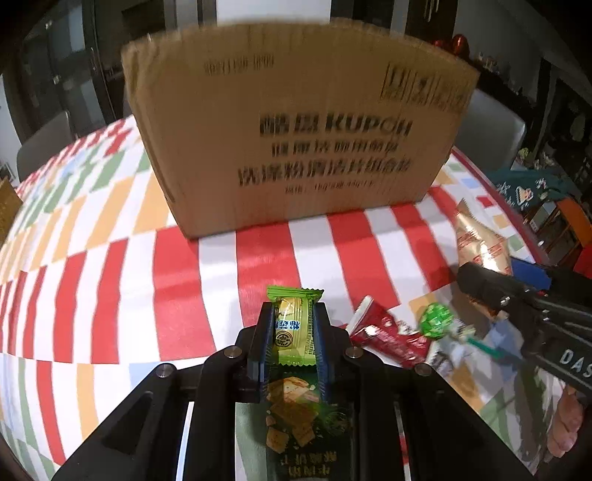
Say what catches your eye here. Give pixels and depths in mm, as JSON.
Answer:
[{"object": "tabletop", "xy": [110, 278], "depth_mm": 146}, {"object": "cardboard box", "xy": [296, 129], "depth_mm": 118}]

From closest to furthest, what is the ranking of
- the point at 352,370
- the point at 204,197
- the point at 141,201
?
the point at 352,370 → the point at 204,197 → the point at 141,201

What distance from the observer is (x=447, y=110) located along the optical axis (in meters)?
0.119

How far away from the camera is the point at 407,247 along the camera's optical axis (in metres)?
0.178

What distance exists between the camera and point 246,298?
0.146 m

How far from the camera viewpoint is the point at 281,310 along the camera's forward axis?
11.3 centimetres

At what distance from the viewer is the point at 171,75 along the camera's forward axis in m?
0.072

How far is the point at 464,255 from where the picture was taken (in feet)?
0.369

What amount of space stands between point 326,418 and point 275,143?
0.154 m

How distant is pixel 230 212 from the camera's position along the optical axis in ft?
0.520

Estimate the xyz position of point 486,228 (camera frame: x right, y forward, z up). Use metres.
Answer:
(0.122, 0.108, 0.009)

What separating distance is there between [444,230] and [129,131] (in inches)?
21.22

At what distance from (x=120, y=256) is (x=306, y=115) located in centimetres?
18.7

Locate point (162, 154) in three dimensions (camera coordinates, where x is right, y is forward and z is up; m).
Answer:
(-0.073, 0.105, 0.048)

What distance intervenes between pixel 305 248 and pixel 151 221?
14.6 cm

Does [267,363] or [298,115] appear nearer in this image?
[267,363]

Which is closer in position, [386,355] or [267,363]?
[267,363]

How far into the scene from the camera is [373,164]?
153mm
